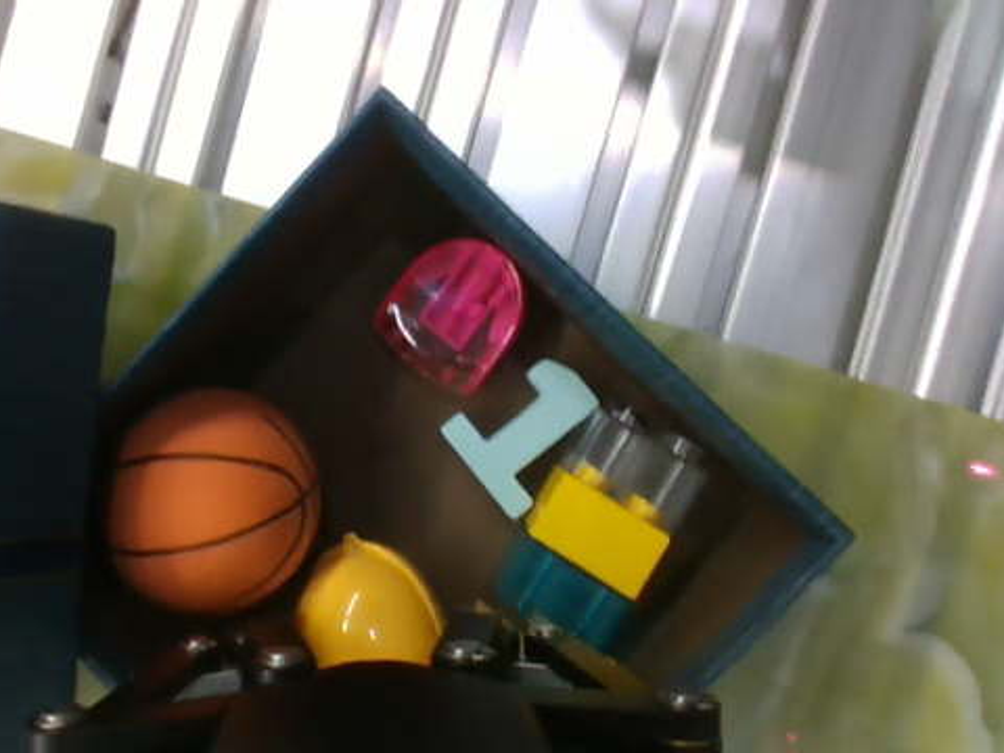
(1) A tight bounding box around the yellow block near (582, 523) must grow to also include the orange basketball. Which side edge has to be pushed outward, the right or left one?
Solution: left
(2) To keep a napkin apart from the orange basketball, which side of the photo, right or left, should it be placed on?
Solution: right
